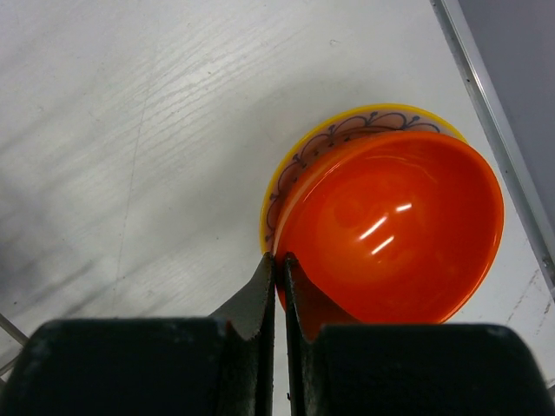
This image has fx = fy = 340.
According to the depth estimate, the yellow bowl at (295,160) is 15.9cm from the camera.
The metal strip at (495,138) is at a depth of 23.8cm.
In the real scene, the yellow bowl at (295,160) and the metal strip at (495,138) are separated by 16.9cm, point to point.
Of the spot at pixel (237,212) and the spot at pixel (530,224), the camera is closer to the spot at pixel (237,212).
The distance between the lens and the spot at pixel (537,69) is 21.7cm.
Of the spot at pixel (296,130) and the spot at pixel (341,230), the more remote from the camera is the spot at pixel (296,130).
